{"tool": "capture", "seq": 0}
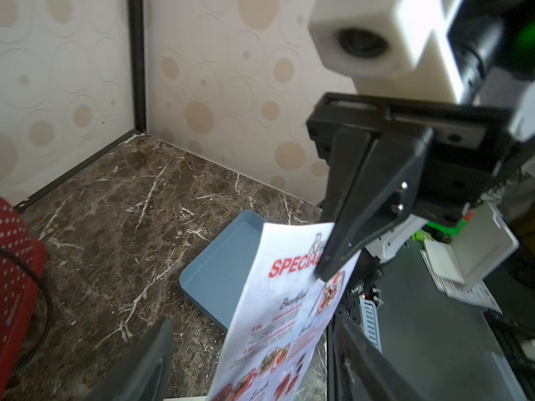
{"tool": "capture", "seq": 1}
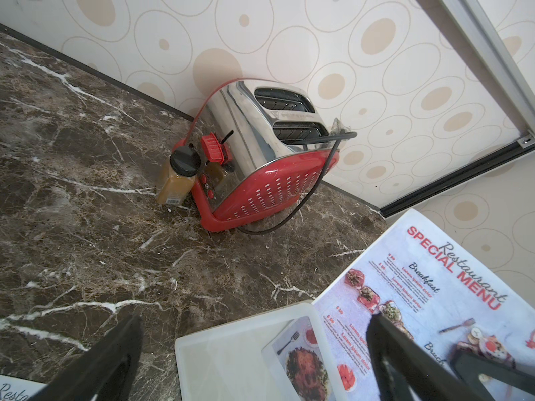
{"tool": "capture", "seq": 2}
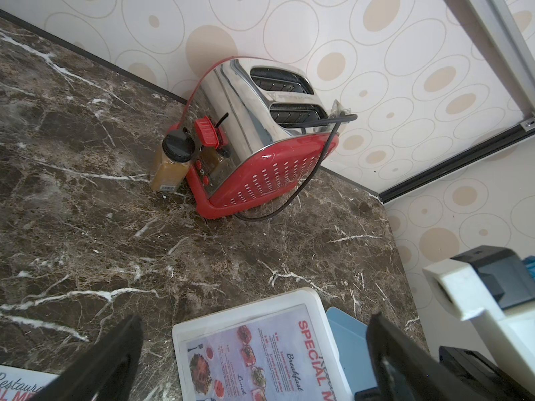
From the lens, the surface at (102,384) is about 68 millimeters away.
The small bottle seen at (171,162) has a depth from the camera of 305 millimeters.
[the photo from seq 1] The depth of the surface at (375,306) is 197 millimeters.
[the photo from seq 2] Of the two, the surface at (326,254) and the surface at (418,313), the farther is the surface at (418,313).
